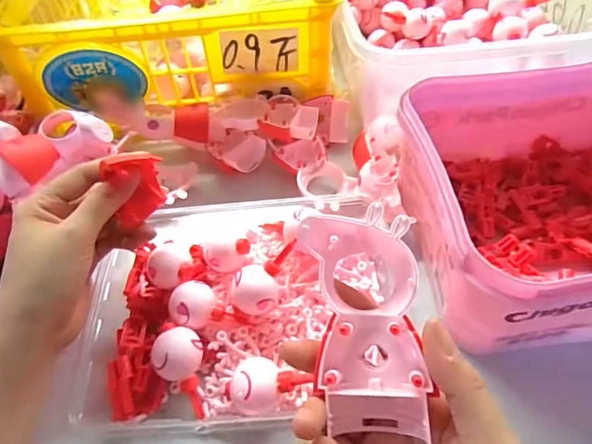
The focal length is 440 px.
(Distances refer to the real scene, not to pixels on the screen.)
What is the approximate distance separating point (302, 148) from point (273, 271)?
167 millimetres

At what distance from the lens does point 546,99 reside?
1.236 ft

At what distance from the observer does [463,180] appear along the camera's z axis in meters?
0.40

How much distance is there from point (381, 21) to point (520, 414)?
17.53 inches

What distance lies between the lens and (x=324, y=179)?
1.418 feet

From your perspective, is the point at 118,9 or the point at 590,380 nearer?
the point at 590,380

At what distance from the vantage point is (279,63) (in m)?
0.44

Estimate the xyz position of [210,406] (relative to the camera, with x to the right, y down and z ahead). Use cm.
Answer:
(-5.9, 12.4, 30.9)

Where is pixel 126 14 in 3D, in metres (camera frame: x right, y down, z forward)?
(-0.280, -0.344, 0.678)

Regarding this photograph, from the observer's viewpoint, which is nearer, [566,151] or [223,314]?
[223,314]

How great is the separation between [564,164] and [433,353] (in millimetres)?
291

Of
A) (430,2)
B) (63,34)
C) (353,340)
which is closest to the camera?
(353,340)

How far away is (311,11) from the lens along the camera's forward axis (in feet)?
1.30

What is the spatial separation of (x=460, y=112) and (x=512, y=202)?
8.9 centimetres

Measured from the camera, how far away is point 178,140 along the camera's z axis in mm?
450

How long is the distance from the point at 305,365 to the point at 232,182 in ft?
0.88

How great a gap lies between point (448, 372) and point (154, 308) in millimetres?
225

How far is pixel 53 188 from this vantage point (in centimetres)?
27.7

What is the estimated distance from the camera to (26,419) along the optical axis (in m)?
0.25

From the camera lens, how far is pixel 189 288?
32.2cm

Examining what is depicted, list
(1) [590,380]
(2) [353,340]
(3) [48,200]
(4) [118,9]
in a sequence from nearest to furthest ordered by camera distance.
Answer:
(2) [353,340]
(3) [48,200]
(1) [590,380]
(4) [118,9]

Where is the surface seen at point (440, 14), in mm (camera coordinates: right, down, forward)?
(177, -257, 530)

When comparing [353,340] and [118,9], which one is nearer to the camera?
[353,340]
